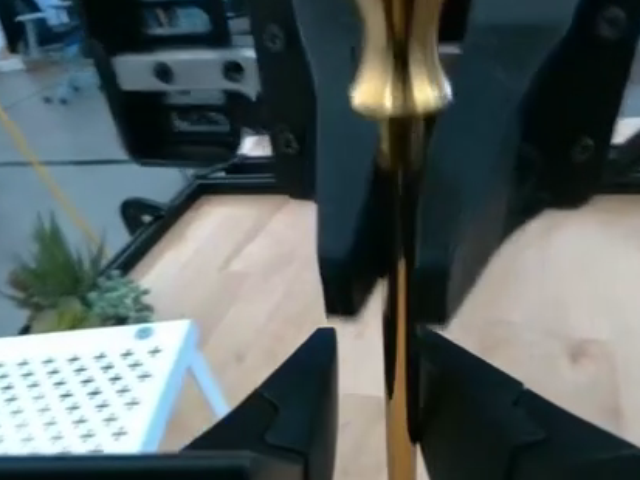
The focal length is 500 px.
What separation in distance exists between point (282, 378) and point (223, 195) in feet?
2.100

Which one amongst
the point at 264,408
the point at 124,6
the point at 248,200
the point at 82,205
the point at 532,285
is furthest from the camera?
the point at 82,205

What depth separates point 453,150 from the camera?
2.75 inches

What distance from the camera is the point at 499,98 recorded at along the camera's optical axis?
0.248 feet

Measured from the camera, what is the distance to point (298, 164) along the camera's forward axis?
123 millimetres

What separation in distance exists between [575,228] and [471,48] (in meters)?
0.456

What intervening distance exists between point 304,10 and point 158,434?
198 mm

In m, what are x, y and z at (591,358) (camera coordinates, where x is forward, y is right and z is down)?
(0.358, 0.196, 0.086)

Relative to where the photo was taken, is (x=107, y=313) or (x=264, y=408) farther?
(x=107, y=313)

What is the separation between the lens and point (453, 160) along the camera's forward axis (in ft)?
0.226

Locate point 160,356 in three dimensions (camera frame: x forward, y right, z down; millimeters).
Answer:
(254, -82, 60)

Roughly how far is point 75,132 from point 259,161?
3879 millimetres

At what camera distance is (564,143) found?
105 millimetres

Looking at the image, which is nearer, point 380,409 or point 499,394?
point 499,394

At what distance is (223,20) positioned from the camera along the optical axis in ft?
0.428

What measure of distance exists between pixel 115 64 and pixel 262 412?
4.16 inches

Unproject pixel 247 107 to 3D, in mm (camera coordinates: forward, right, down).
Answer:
(140, -20, -37)

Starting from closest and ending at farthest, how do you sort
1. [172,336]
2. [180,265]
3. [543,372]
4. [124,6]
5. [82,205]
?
[124,6]
[172,336]
[543,372]
[180,265]
[82,205]

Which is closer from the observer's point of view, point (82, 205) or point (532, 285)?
point (532, 285)

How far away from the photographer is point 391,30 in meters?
0.073

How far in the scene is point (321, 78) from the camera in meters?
0.085

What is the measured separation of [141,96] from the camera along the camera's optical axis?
0.466ft

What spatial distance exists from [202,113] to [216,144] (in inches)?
0.39
